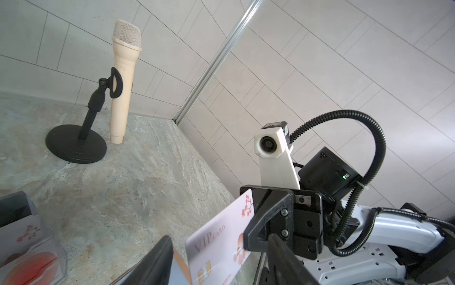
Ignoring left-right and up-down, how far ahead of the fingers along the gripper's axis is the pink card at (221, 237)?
1.6cm
